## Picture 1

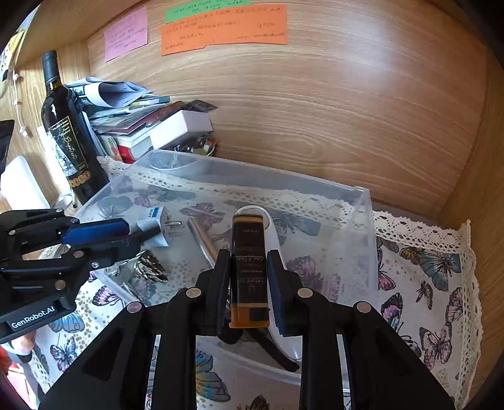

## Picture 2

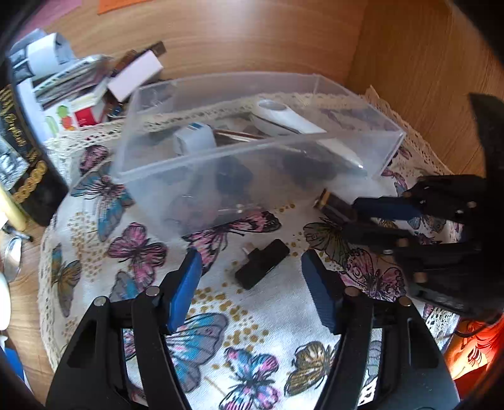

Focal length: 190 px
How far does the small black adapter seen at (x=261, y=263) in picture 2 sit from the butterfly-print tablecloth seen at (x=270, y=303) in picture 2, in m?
0.029

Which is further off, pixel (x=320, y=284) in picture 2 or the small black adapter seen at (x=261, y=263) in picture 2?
small black adapter seen at (x=261, y=263) in picture 2

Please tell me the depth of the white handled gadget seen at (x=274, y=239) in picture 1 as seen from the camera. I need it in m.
0.170

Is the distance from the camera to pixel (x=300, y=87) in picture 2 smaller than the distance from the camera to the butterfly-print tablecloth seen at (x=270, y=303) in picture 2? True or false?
False

